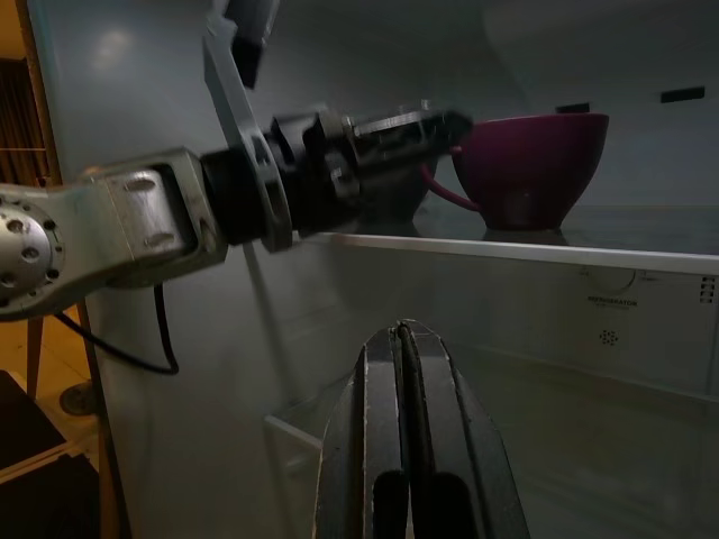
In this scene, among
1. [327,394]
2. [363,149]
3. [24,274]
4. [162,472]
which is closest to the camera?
[24,274]

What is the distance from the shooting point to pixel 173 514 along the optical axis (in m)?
0.376

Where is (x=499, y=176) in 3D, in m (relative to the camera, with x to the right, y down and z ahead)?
(0.085, -0.053, 0.277)

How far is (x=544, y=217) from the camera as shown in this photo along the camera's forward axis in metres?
0.287

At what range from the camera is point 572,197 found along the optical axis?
28.6 cm

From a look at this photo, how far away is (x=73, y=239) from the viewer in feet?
0.604

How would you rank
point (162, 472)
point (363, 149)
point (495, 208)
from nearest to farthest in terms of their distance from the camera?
point (363, 149), point (495, 208), point (162, 472)

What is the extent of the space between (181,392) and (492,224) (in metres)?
0.274

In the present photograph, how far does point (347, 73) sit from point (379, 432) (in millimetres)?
442

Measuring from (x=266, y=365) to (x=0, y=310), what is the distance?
0.876ft

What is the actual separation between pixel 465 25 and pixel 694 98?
247mm

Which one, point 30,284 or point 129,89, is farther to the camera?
point 129,89

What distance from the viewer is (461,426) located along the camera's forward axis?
0.243 feet

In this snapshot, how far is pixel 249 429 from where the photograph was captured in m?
0.416

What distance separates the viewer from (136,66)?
1.033 ft

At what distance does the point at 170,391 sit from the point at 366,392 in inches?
12.87

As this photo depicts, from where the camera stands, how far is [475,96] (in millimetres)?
537

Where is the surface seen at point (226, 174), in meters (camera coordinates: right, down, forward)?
(-0.061, -0.041, 0.209)

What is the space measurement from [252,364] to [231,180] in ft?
0.798

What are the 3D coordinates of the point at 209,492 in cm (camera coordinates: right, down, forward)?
(-13.1, 19.9, 39.5)

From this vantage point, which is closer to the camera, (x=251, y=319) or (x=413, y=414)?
(x=413, y=414)

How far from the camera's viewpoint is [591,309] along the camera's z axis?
477 millimetres

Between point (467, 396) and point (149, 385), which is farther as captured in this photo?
point (149, 385)
